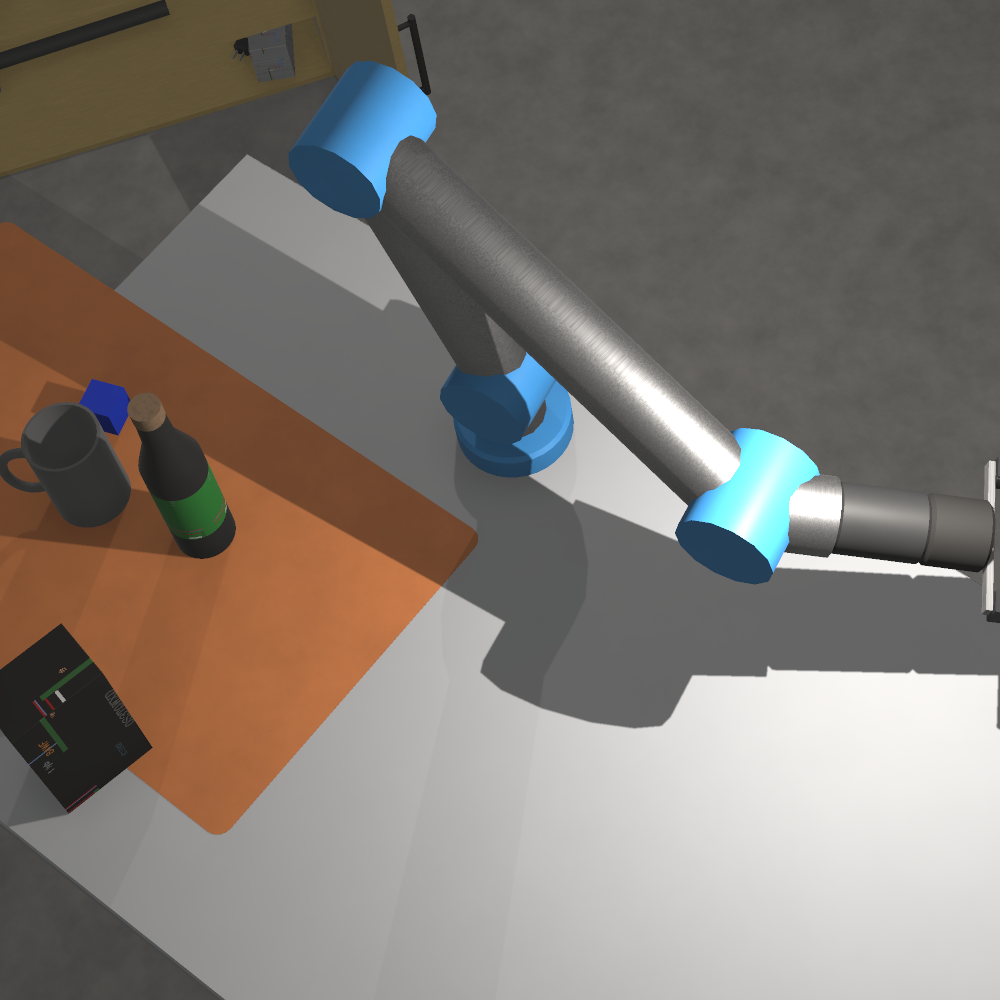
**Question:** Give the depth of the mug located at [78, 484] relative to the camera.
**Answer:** 1.98 m

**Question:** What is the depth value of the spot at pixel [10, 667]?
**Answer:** 1.79 m

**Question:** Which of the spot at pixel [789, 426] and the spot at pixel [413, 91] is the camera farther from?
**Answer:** the spot at pixel [789, 426]

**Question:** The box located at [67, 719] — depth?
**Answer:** 1.79 m

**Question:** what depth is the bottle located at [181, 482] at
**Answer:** 1.89 m

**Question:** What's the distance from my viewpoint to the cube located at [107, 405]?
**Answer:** 2.07 m

